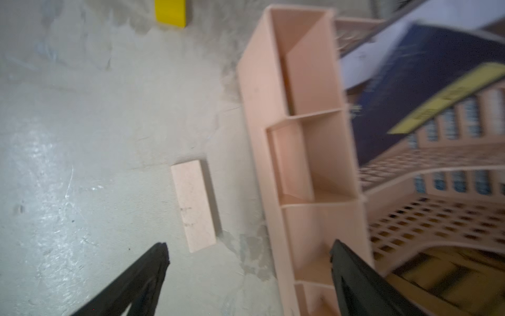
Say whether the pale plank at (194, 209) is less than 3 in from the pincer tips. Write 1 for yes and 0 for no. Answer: 0
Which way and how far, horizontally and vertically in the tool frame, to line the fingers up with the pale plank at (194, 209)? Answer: 2.4 in to the left, 1.7 in down
